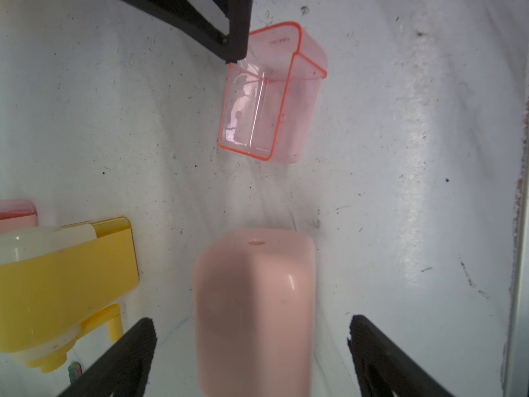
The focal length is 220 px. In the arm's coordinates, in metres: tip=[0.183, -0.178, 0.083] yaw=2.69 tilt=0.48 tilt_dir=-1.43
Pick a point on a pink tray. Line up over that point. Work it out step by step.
Pink tray: at (262, 113)
Going straight down, the gripper lands at: (240, 324)
Error right in the image ≈ -0.003 m
Error up in the image ≈ 0.101 m
Image right, in the arm's axes = (cos(yaw), sin(yaw)) = (cos(2.69), sin(2.69)) = (-0.900, 0.436)
Image up, in the arm's axes = (-sin(yaw), cos(yaw)) = (-0.436, -0.900)
Move = error right · image right + error up · image up = -0.003 · (-0.900, 0.436) + 0.101 · (-0.436, -0.900) = (-0.041, -0.092) m
Target = tip + move = (0.183, -0.178) + (-0.041, -0.092) = (0.142, -0.270) m
Length of the move = √((-0.041)² + (-0.092)²) = 0.101 m
Lined up already (within 0.02 m)? 0.101 ≥ 0.02, so no
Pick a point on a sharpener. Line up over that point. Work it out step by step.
Sharpener: at (253, 292)
Going straight down, the gripper lands at: (240, 324)
Error right in the image ≈ 0.007 m
Error up in the image ≈ 0.017 m
Image right, in the arm's axes = (cos(yaw), sin(yaw)) = (cos(2.69), sin(2.69)) = (-0.900, 0.436)
Image up, in the arm's axes = (-sin(yaw), cos(yaw)) = (-0.436, -0.900)
Move = error right · image right + error up · image up = 0.007 · (-0.900, 0.436) + 0.017 · (-0.436, -0.900) = (-0.014, -0.012) m
Target = tip + move = (0.183, -0.178) + (-0.014, -0.012) = (0.169, -0.190) m
Length of the move = √((-0.014)² + (-0.012)²) = 0.018 m
Lined up already (within 0.02 m)? 0.018 < 0.02, so yes
